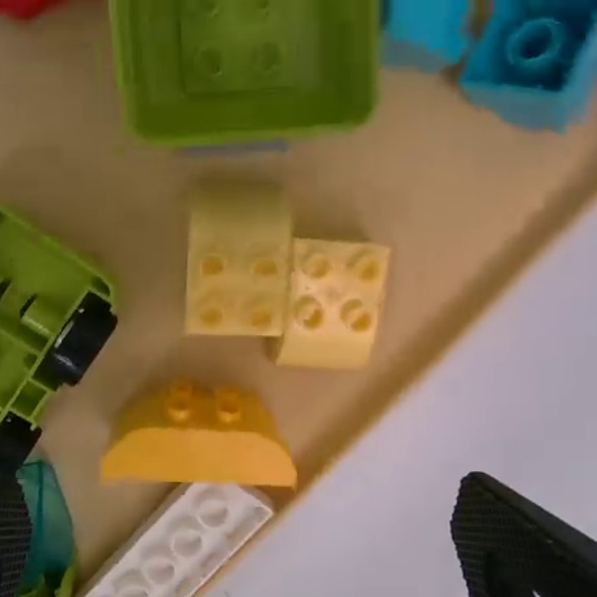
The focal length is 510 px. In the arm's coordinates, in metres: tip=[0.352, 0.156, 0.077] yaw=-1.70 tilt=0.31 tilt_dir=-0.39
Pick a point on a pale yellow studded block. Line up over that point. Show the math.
Pale yellow studded block: at (242, 221)
Spot straight below the gripper: (219, 366)
Error right in the image ≈ 0.008 m
Error up in the image ≈ 0.054 m
Image right, in the arm's axes = (cos(yaw), sin(yaw)) = (cos(-1.70), sin(-1.70)) = (-0.129, -0.992)
Image up, in the arm's axes = (-sin(yaw), cos(yaw)) = (0.992, -0.129)
Move = error right × image right + error up × image up = 0.008 × (-0.129, -0.992) + 0.054 × (0.992, -0.129) = (0.053, -0.015) m
Goal = tip + move = (0.352, 0.156) + (0.053, -0.015) = (0.405, 0.141) m
Length of the move = √(0.053² + (-0.015)²) = 0.055 m
Already lined up (within 0.02 m)? 0.055 ≥ 0.02, so no
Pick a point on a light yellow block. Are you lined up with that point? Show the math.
Light yellow block: at (338, 278)
Spot straight below the gripper: (219, 366)
Error right in the image ≈ 0.041 m
Error up in the image ≈ 0.036 m
Image right, in the arm's axes = (cos(yaw), sin(yaw)) = (cos(-1.70), sin(-1.70)) = (-0.129, -0.992)
Image up, in the arm's axes = (-sin(yaw), cos(yaw)) = (0.992, -0.129)
Move = error right × image right + error up × image up = 0.041 × (-0.129, -0.992) + 0.036 × (0.992, -0.129) = (0.030, -0.045) m
Goal = tip + move = (0.352, 0.156) + (0.030, -0.045) = (0.382, 0.111) m
Length of the move = √(0.030² + (-0.045)²) = 0.054 m
Lined up (within 0.02 m)? 0.054 ≥ 0.02, so no
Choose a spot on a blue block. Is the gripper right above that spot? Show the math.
Blue block: at (536, 66)
Spot straight below the gripper: (219, 366)
Error right in the image ≈ 0.099 m
Error up in the image ≈ 0.102 m
Image right, in the arm's axes = (cos(yaw), sin(yaw)) = (cos(-1.70), sin(-1.70)) = (-0.129, -0.992)
Image up, in the arm's axes = (-sin(yaw), cos(yaw)) = (0.992, -0.129)
Move = error right × image right + error up × image up = 0.099 × (-0.129, -0.992) + 0.102 × (0.992, -0.129) = (0.088, -0.111) m
Goal = tip + move = (0.352, 0.156) + (0.088, -0.111) = (0.440, 0.045) m
Length of the move = √(0.088² + (-0.111)²) = 0.142 m
Lined up (within 0.02 m)? 0.142 ≥ 0.02, so no
